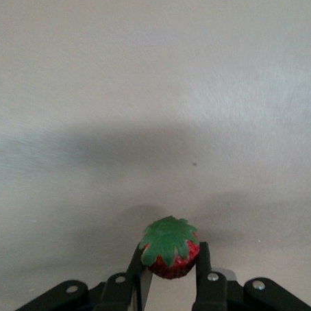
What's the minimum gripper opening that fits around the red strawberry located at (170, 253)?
0.033 m.
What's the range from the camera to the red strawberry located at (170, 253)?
0.134 m.
